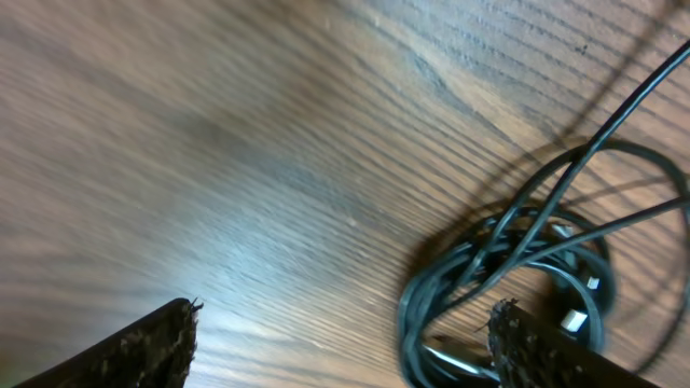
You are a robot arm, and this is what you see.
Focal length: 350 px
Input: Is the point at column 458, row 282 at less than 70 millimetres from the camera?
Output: No
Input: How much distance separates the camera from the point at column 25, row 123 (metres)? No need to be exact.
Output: Depth: 0.15 metres.
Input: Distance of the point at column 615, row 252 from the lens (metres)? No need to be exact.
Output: Roughly 0.18 metres from the viewpoint.
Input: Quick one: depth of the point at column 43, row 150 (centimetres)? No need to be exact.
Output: I'd say 15 centimetres.
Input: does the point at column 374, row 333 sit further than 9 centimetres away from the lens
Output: Yes
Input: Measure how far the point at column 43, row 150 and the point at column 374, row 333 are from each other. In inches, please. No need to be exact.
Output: 7 inches or so.
